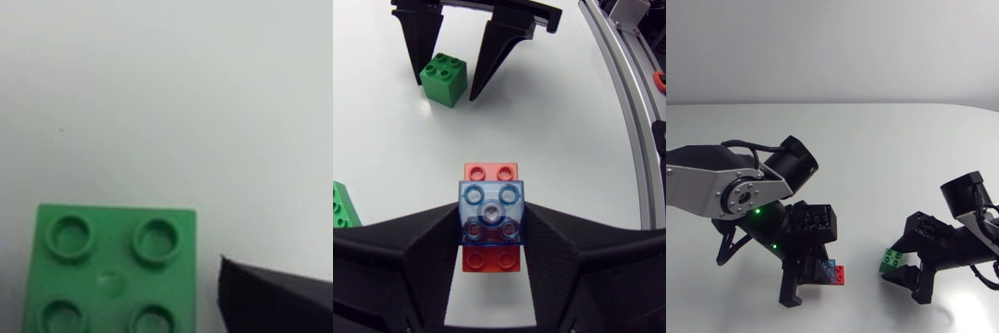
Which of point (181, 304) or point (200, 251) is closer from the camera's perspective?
point (181, 304)

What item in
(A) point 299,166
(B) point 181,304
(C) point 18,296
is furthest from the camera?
(A) point 299,166

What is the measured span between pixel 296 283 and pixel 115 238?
3.6 cm

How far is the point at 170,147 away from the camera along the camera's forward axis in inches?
5.66

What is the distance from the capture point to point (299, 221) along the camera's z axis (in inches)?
5.32

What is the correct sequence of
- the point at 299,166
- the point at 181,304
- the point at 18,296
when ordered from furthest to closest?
the point at 299,166 → the point at 18,296 → the point at 181,304

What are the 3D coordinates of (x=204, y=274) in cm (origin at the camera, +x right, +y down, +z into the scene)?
(1.0, 2.9, 12.7)

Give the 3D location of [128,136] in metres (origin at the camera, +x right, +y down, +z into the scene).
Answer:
(-0.011, -0.009, 0.145)

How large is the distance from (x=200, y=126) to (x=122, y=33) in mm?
46

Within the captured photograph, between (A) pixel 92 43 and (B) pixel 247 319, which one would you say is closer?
(B) pixel 247 319

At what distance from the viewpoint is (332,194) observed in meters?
0.139

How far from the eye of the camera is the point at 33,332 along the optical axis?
8.3 centimetres

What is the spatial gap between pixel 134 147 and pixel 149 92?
0.021 m

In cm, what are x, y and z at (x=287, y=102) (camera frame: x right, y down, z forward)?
(4.0, -2.0, 15.3)

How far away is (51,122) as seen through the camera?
146 millimetres

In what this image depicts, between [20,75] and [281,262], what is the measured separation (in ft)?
0.332

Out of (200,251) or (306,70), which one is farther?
(306,70)

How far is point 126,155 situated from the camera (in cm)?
14.2

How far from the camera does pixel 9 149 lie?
141mm

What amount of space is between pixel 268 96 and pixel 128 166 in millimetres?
52

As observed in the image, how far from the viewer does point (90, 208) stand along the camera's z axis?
0.304 ft

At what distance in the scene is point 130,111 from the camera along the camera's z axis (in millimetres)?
149

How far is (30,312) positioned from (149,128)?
76 millimetres
